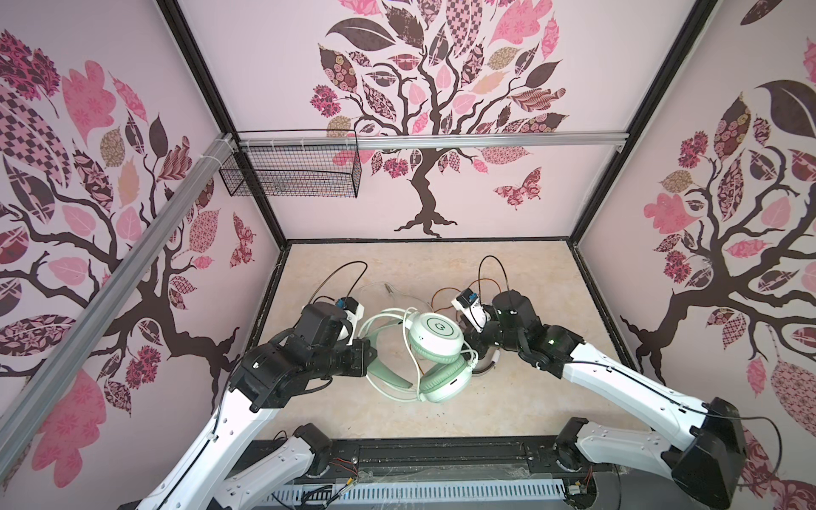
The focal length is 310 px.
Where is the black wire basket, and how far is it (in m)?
(325, 171), 0.807 m
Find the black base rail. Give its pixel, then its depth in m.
(463, 460), 0.768 m
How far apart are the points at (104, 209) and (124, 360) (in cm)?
28.7
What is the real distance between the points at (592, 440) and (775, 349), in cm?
38.3
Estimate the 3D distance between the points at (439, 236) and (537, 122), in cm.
53.0
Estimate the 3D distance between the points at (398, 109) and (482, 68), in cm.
24.8
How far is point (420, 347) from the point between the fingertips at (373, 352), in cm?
18.1
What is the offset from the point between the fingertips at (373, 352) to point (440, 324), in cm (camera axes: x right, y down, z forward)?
13.5, -7.9, -10.7
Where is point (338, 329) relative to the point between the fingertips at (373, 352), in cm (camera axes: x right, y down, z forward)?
-3.2, -8.4, -17.4
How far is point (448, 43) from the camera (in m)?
0.763
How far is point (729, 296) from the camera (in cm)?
66.8
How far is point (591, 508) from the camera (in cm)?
69.8
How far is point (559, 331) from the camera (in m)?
0.571
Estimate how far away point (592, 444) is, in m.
0.608
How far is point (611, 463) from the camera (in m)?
0.592
